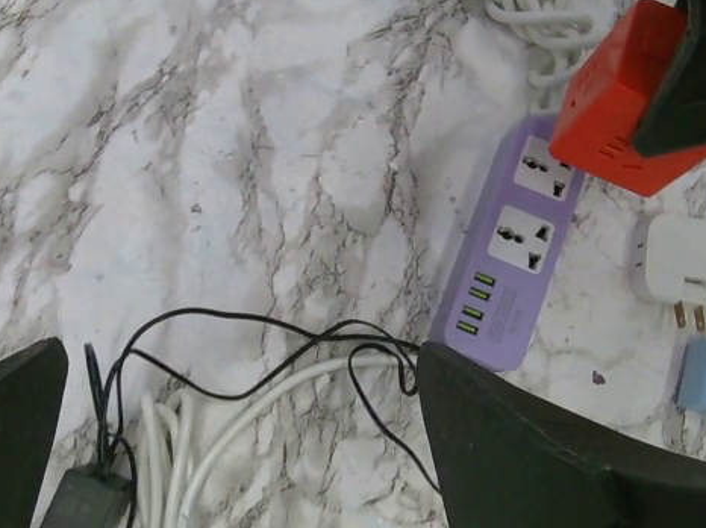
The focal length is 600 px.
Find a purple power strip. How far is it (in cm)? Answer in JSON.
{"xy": [502, 273], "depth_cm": 35.1}
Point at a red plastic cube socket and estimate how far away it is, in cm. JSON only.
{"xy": [611, 93], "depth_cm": 26.3}
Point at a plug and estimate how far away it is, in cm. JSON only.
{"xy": [88, 504], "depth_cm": 31.0}
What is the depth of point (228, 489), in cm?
35.4
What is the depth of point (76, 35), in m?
0.407
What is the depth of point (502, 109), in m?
0.404
